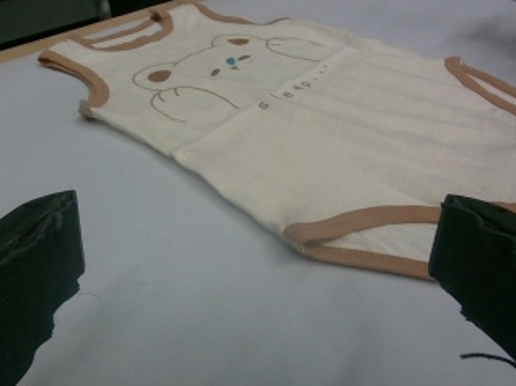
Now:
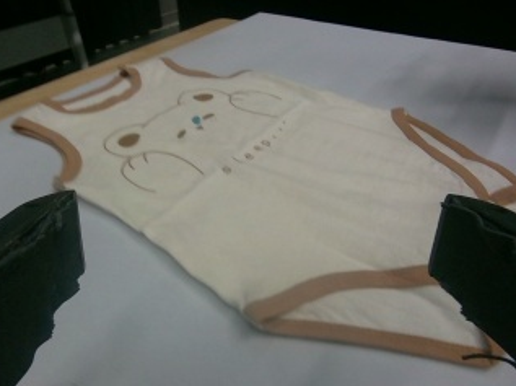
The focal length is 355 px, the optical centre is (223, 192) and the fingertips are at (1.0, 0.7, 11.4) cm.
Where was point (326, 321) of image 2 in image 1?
[376, 252]
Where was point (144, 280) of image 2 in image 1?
[173, 202]
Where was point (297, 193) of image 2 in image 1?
[340, 129]
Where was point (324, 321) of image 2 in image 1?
[374, 252]
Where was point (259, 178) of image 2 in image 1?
[299, 114]
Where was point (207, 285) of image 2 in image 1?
[243, 209]
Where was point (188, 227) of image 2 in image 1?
[221, 154]
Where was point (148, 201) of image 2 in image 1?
[178, 130]
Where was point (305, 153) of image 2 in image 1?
[349, 95]
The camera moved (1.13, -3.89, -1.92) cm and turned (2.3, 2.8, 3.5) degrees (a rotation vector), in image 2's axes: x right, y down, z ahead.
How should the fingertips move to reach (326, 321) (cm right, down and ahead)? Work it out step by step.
Match in image 1: (376, 252)
Lens distortion: small
Without the rotation = (376, 252) rotated by (-2.3, -2.8, -3.5) degrees = (361, 257)
Parallax in y = 257 - 321 = -64 px
Pixels from centre = 257 - 192 = 65 px
Depth = (focal length * move down - pixels from centre * move ahead) / parallax = (355 * (-3.89) - 65 * (-1.92)) / (-64) = (-1380.95 - (-124.8)) / (-64) = -1256.15 / (-64) = 19.6 cm
Right of the camera = (x - centre x) * depth / focal length = (326 - 223) * 19.6 / 355 = 5.7 cm
Down from the camera = (y - centre y) * depth / focal length = (321 - 192) * 19.6 / 355 = 7.1 cm
From the fingertips = (right, down, depth) - fingertips = (5.7, 7.1, 19.6) - (1.0, 0.7, 11.4) = (4.7, 6.4, 8.2) cm
Would closing now pinch that exact spot? no
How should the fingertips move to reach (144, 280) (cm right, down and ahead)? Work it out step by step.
Match in image 1: (173, 202)
Lens distortion: small
Without the rotation = (173, 202) rotated by (-2.3, -2.8, -3.5) degrees = (156, 220)
Parallax in y = 220 - 280 = -60 px
Pixels from centre = 220 - 192 = 28 px
Depth = (focal length * move down - pixels from centre * move ahead) / parallax = (355 * (-3.89) - 28 * (-1.92)) / (-60) = (-1380.95 - (-53.76)) / (-60) = -1327.19 / (-60) = 22.1 cm
Right of the camera = (x - centre x) * depth / focal length = (144 - 223) * 22.1 / 355 = -4.9 cm
Down from the camera = (y - centre y) * depth / focal length = (280 - 192) * 22.1 / 355 = 5.5 cm
From the fingertips = (right, down, depth) - fingertips = (-4.9, 5.5, 22.1) - (1.0, 0.7, 11.4) = (-5.9, 4.8, 10.7) cm
Would closing now pinch that exact spot? no
